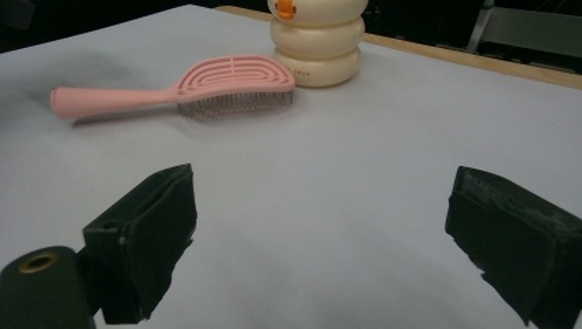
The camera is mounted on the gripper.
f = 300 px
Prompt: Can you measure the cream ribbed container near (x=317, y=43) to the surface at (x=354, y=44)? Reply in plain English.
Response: The cream ribbed container near (x=317, y=43) and the surface at (x=354, y=44) are 1.7 inches apart.

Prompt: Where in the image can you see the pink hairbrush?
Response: (x=184, y=89)

